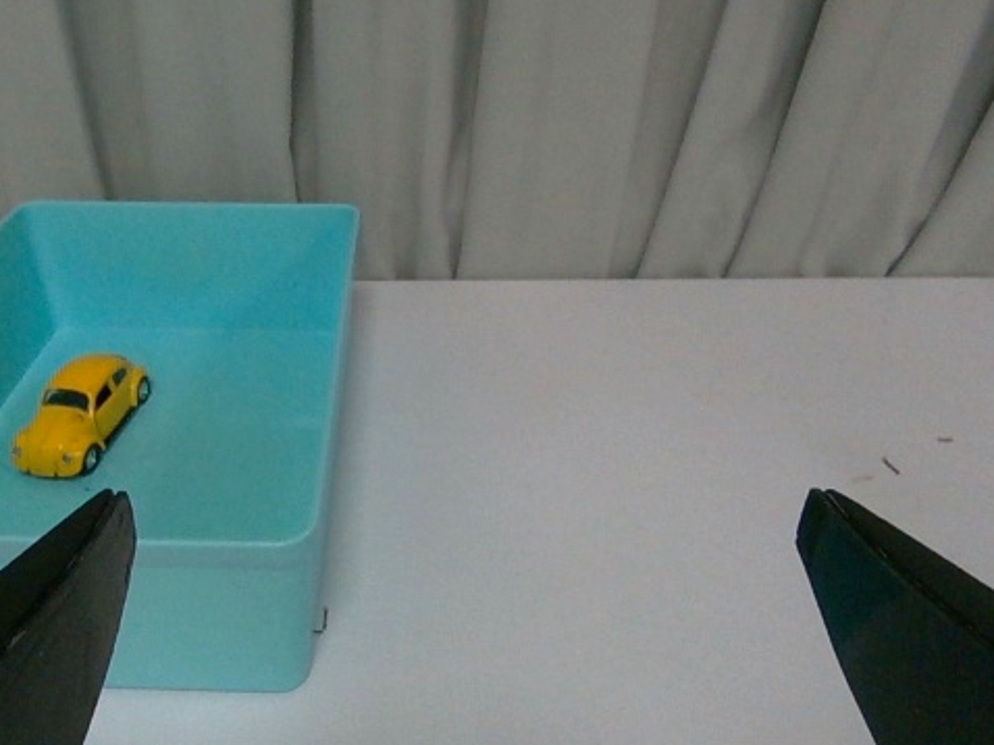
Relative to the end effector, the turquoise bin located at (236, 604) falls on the left.
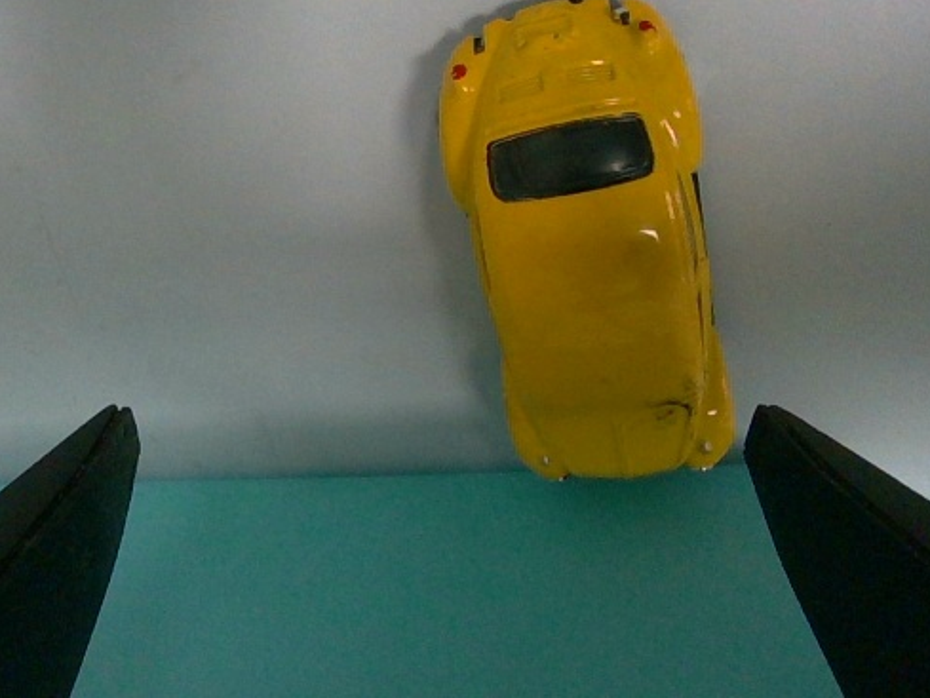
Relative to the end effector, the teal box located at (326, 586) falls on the left.
